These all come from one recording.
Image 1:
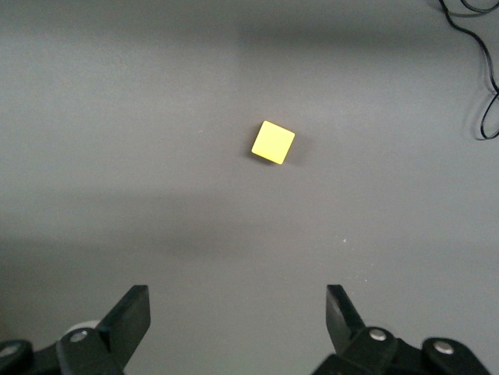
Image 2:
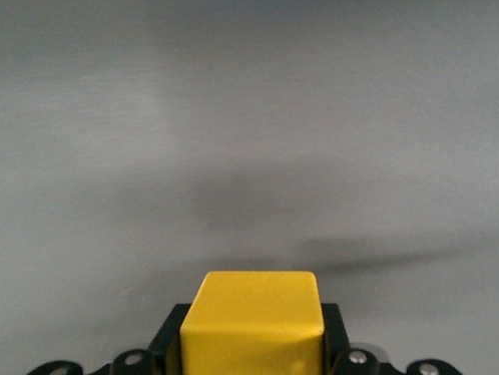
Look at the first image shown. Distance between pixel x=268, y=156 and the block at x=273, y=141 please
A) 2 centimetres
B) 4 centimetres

A)

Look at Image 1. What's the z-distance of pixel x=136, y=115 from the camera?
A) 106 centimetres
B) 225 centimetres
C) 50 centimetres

C)

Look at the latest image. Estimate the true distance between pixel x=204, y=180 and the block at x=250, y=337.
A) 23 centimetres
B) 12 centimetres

B)

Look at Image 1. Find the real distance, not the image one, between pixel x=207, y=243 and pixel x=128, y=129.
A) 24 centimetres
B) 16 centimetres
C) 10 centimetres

A)

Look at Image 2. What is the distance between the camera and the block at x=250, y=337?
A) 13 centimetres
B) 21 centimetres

A)

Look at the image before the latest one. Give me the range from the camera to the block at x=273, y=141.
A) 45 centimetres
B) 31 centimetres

A)

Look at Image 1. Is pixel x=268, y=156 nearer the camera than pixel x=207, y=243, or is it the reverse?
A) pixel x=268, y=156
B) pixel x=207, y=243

A)

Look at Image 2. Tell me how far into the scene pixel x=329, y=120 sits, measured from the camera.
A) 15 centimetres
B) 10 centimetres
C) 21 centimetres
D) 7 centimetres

C)

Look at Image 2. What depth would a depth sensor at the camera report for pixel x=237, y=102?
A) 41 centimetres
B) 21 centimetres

B)

